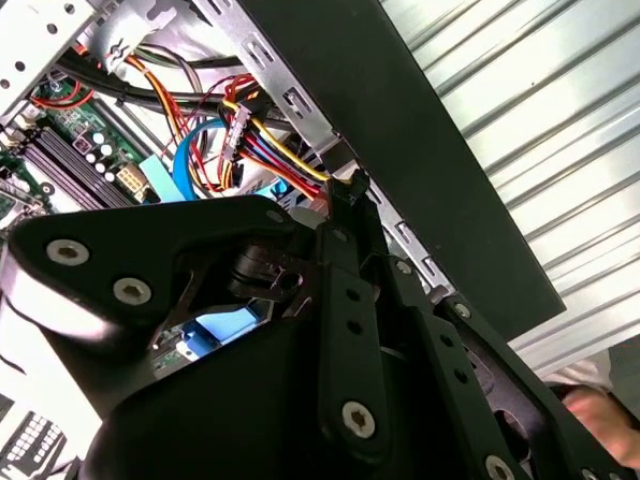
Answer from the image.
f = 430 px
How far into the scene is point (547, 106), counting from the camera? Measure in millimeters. Depth: 326 millimeters.
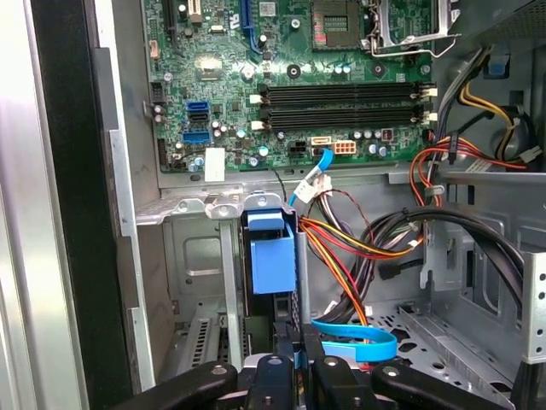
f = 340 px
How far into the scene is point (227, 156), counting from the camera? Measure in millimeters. Depth: 290 millimeters.
